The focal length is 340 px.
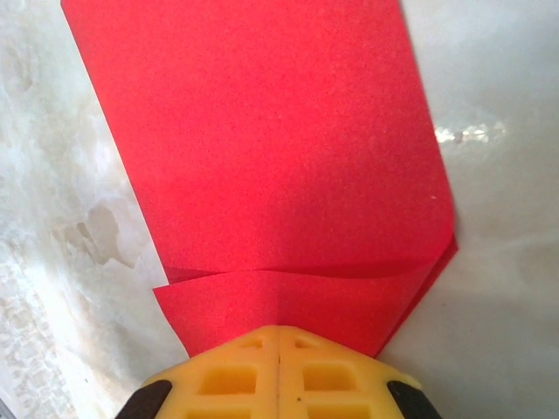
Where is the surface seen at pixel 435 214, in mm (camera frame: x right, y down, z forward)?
(28, 0, 61)

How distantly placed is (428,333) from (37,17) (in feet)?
0.555

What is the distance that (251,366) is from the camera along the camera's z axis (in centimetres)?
7.0

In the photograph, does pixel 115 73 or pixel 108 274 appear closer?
pixel 115 73

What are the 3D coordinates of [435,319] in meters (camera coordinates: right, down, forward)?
(0.030, 0.021, 0.066)

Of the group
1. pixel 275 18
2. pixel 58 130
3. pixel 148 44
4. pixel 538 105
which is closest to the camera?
pixel 538 105

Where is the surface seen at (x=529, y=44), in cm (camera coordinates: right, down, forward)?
(3.5, -2.4, 4.8)

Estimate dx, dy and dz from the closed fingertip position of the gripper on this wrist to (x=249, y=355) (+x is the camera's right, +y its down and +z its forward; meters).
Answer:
(-0.007, -0.005, -0.020)

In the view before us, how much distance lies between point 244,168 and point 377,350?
0.170 feet

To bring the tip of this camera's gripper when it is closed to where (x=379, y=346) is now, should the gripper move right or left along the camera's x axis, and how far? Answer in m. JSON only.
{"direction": "right", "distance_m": 0.021}

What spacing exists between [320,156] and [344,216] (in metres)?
0.013

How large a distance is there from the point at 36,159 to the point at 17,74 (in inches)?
1.54

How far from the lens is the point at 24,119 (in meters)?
0.164

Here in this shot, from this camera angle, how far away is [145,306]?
5.43 inches

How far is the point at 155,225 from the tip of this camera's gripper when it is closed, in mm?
58

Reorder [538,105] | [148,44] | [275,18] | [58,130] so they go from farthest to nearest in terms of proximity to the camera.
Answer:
[58,130] → [148,44] → [275,18] → [538,105]

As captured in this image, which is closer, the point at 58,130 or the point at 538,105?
the point at 538,105

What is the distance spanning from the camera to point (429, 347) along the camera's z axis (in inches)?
2.69

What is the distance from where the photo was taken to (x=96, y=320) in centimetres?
17.6

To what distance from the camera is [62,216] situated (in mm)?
167

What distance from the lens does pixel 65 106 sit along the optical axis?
13.6 centimetres

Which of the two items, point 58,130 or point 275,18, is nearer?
point 275,18

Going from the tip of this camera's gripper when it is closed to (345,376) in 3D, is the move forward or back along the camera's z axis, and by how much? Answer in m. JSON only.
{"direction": "back", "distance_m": 0.023}

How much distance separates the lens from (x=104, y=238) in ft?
0.477

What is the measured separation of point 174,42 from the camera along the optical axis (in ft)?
0.294

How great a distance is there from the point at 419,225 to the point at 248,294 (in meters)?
0.052

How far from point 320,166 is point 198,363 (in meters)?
0.048
